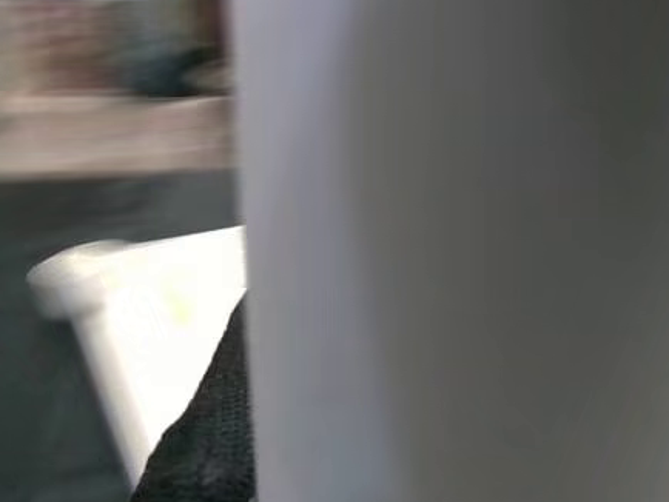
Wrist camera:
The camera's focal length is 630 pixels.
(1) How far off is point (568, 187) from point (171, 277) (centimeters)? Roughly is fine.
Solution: Best guess: 46cm.
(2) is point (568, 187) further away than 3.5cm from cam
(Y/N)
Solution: Y
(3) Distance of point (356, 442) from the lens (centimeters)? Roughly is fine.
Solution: It's roughly 6cm from the lens.
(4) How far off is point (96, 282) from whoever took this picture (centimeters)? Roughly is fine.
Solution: Around 48cm.
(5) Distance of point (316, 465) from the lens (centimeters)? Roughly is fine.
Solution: 6cm or so.
